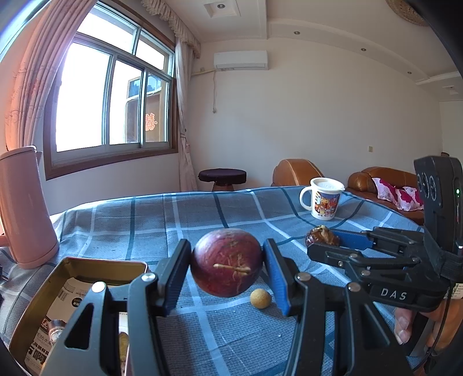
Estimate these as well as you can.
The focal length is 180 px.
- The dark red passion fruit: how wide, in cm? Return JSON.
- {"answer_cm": 4}
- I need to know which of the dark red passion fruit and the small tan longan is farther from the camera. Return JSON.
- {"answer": "small tan longan"}
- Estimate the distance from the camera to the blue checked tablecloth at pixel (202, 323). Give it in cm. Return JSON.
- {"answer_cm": 16}
